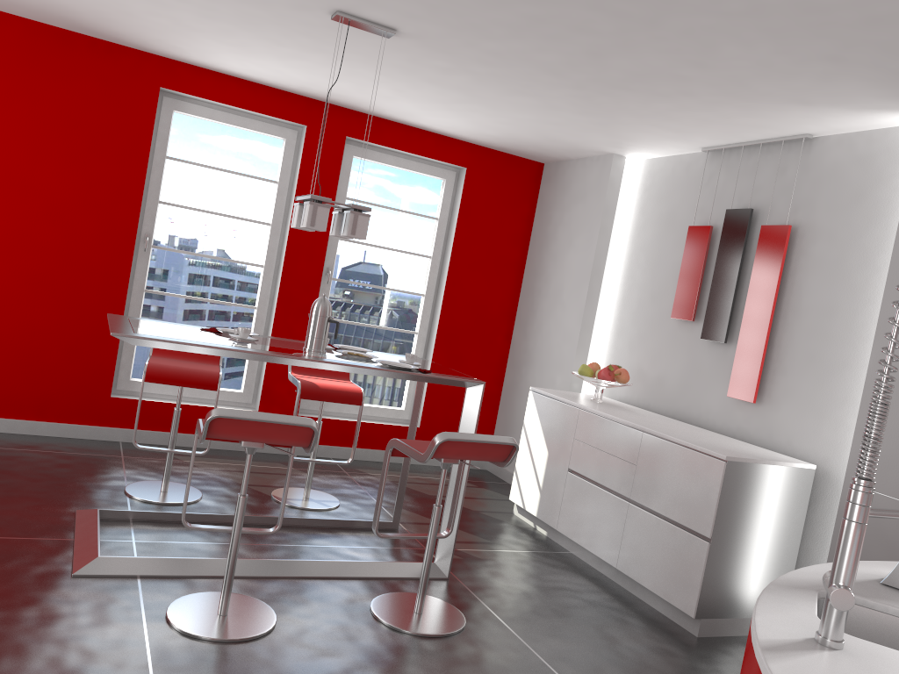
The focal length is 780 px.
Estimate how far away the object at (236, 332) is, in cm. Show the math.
Opposite edges: (217, 330), (253, 333)
Physical size ≈ 18.0 cm
Size in the image = sqrt((253 - 217)^2 + (333 - 330)^2) = 36 px
Distance = focal length * physical size / size in the image = 780 * 18.0 / 36 = 390.0 cm
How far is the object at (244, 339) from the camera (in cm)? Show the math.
Opposite edges: (229, 337), (258, 339)
Physical size ≈ 14.1 cm
Size in the image = sqrt((258 - 229)^2 + (339 - 337)^2) = 29 px
Distance = focal length * physical size / size in the image = 780 * 14.1 / 29 = 379.2 cm
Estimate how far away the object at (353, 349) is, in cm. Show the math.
Opposite edges: (334, 346), (372, 351)
Physical size ≈ 20.5 cm
Size in the image = sqrt((372 - 334)^2 + (351 - 346)^2) = 38 px
Distance = focal length * physical size / size in the image = 780 * 20.5 / 38 = 420.8 cm
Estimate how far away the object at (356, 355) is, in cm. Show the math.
Opposite edges: (340, 354), (375, 357)
Physical size ≈ 17.6 cm
Size in the image = sqrt((375 - 340)^2 + (357 - 354)^2) = 35 px
Distance = focal length * physical size / size in the image = 780 * 17.6 / 35 = 392.2 cm
